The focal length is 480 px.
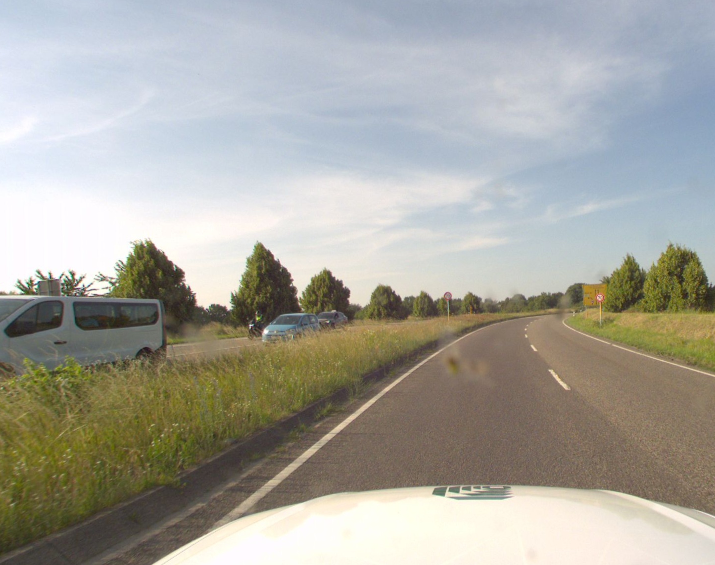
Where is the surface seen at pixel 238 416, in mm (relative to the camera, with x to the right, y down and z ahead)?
(-1401, 1640, 6340)

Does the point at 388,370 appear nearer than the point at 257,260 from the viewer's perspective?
Yes

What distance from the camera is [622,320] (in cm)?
2833

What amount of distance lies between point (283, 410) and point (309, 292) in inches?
2533

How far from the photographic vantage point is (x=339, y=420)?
6.96 meters

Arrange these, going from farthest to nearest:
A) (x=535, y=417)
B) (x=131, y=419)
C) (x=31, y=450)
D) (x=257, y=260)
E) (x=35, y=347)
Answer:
(x=257, y=260) → (x=35, y=347) → (x=535, y=417) → (x=131, y=419) → (x=31, y=450)

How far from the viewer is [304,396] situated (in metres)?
7.70

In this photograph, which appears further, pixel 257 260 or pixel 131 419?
pixel 257 260

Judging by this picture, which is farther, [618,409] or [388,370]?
[388,370]

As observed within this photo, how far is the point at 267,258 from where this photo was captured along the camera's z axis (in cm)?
5624

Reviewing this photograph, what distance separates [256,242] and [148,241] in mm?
15080

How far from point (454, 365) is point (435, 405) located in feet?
18.7

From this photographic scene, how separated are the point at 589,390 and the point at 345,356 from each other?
18.9ft

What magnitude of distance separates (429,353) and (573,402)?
9.96 metres

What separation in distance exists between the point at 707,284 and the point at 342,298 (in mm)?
49787

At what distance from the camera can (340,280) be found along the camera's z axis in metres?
71.2

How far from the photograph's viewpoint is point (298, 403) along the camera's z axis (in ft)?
24.5

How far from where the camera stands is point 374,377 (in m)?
11.0

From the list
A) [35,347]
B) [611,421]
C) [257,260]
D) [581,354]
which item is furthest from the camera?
[257,260]

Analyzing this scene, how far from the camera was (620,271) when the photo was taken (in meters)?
43.2

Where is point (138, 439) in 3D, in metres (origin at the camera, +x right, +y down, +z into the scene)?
(-2.04, 1.51, 5.18)

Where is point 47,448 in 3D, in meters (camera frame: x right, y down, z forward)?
(-2.63, 1.46, 4.88)

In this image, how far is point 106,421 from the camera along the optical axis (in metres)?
5.39
